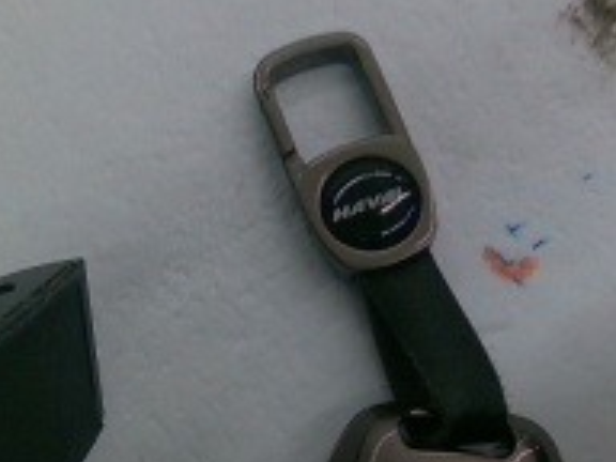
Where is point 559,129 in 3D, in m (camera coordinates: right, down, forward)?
(0.045, -0.018, 0.120)

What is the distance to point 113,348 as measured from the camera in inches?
4.44

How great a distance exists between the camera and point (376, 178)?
11.1 cm

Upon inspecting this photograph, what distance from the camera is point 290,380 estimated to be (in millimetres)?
110

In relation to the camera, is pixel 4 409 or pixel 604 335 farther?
pixel 604 335

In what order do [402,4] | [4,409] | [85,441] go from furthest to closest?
[402,4] → [85,441] → [4,409]

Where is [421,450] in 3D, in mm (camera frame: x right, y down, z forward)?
(15, 30, 92)

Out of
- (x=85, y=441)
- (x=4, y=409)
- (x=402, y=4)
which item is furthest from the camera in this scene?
(x=402, y=4)

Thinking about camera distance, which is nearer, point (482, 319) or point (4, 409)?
point (4, 409)

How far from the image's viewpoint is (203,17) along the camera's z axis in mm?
129

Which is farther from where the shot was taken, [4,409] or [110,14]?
[110,14]

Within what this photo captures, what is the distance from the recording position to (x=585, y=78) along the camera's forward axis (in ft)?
0.40

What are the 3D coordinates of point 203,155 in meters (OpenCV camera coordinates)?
(-0.018, -0.013, 0.121)

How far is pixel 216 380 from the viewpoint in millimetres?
111

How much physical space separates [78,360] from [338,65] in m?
0.07

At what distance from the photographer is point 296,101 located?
4.87 inches

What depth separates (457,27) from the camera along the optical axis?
0.415 feet

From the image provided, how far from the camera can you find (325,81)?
124 millimetres

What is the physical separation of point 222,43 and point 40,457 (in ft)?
0.25

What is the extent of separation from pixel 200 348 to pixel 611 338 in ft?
0.22

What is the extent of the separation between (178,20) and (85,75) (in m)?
0.02

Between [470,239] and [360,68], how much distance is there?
3.6 cm
